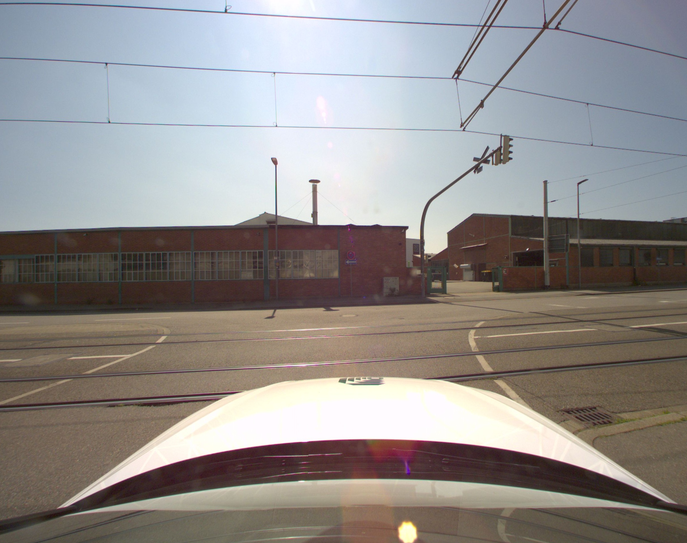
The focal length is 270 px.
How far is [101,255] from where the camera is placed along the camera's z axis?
821 inches

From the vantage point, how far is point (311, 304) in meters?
16.3

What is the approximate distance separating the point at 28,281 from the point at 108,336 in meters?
20.9

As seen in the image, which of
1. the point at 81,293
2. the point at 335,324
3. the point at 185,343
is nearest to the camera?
the point at 185,343

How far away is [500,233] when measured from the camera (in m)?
30.9

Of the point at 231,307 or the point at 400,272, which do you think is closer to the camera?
the point at 231,307

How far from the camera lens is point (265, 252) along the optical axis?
19.3m

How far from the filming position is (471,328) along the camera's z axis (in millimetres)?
7297

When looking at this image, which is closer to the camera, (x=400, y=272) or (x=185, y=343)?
(x=185, y=343)

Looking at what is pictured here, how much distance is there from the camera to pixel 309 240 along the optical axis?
19563 millimetres

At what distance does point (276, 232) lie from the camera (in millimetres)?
18914

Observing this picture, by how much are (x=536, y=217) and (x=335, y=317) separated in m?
30.3

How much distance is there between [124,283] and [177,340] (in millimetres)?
16695

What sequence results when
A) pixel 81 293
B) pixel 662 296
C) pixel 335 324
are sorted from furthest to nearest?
pixel 81 293
pixel 662 296
pixel 335 324

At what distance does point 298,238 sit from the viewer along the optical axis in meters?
19.5

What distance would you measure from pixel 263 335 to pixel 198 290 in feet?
47.6

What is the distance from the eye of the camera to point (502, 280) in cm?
2172

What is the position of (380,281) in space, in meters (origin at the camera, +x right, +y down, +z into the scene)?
(2.78, 0.72, 20.02)

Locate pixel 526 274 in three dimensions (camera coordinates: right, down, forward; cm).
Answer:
(1533, 20, 2213)

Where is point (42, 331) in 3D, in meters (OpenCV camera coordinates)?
(-9.94, 1.96, 9.59)

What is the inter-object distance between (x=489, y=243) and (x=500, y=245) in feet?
5.99

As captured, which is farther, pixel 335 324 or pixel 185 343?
pixel 335 324

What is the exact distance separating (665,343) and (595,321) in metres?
2.62
